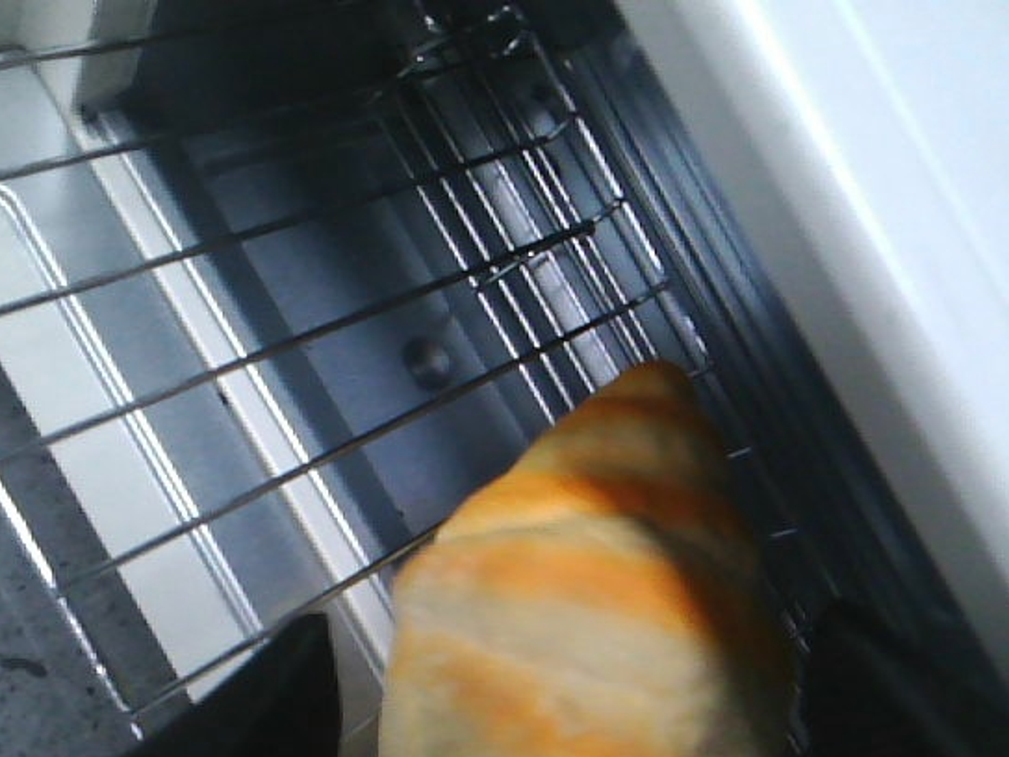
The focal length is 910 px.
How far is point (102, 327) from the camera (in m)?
0.194
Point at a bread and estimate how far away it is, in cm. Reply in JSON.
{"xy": [588, 681], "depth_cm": 14.0}
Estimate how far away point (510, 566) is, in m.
0.149
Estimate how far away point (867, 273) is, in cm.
9.7
